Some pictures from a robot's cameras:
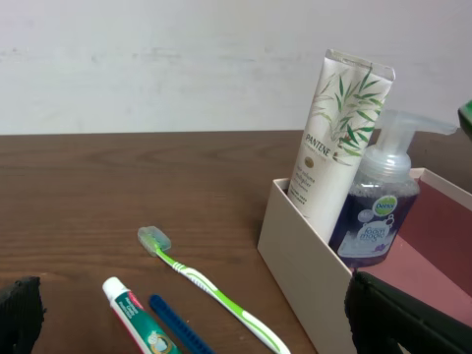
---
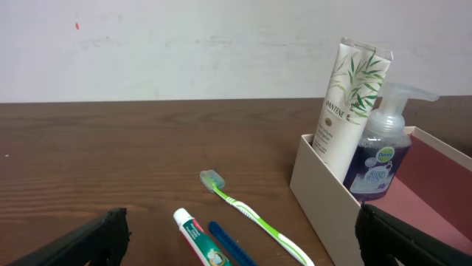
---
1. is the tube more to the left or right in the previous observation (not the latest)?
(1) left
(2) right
1
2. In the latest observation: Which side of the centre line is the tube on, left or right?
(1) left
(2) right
2
